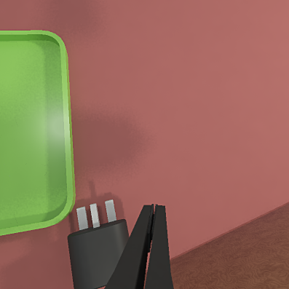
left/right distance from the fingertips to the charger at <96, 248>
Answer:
4.3 centimetres to the left
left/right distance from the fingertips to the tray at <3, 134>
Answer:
13.4 centimetres to the left
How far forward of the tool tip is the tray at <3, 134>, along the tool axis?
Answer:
Approx. 8.5 centimetres
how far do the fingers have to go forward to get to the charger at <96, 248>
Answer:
Approx. 2.5 centimetres
